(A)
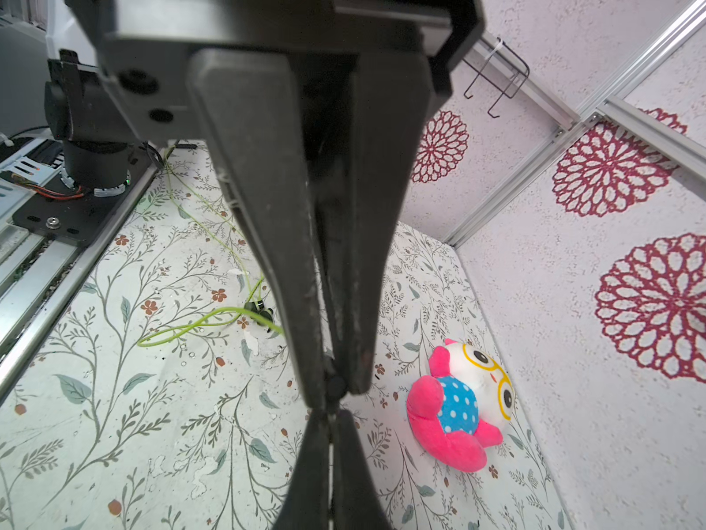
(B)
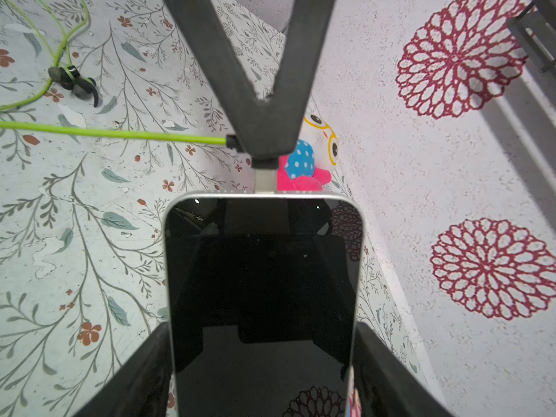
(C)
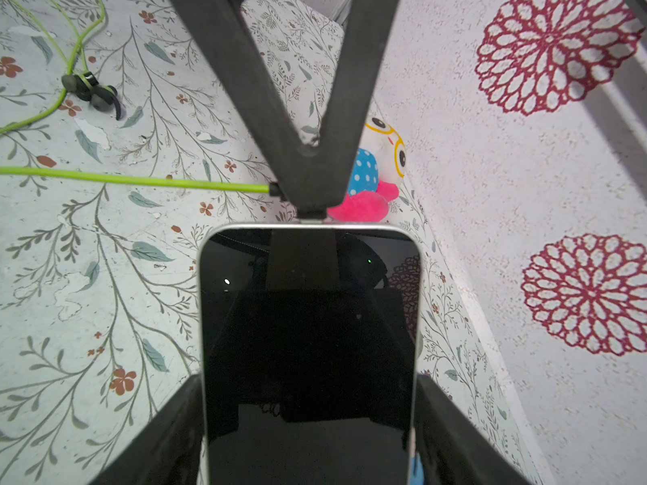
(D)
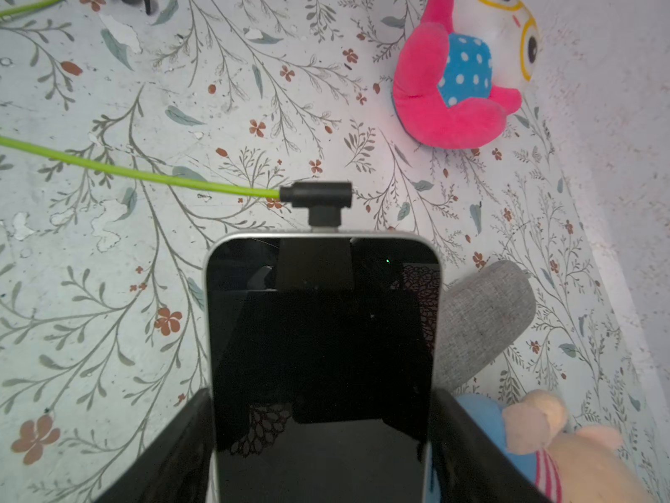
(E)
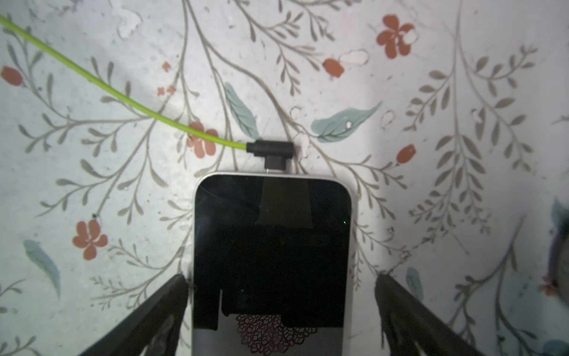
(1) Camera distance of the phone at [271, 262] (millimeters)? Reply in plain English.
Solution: In camera coordinates, the phone at [271, 262] has a depth of 96 mm.
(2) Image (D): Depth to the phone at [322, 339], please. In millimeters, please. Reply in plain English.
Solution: The camera sees the phone at [322, 339] at a depth of 96 mm.
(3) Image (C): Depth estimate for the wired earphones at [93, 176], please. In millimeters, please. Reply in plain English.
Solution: The z-distance from the camera to the wired earphones at [93, 176] is 214 mm.
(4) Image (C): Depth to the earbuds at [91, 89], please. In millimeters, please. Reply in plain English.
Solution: The camera sees the earbuds at [91, 89] at a depth of 228 mm.
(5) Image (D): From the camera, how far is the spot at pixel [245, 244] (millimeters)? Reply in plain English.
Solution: The range from the camera to the spot at pixel [245, 244] is 90 mm.
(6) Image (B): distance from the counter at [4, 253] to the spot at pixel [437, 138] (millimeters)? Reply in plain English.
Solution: The estimated distance from the spot at pixel [437, 138] to the counter at [4, 253] is 656 mm.
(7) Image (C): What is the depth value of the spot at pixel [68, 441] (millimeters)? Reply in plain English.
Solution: Measured from the camera, the spot at pixel [68, 441] is 157 mm away.
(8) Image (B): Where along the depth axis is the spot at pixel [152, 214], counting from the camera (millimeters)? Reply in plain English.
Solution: In camera coordinates, the spot at pixel [152, 214] has a depth of 244 mm.
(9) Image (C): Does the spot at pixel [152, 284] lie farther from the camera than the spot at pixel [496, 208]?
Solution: No.
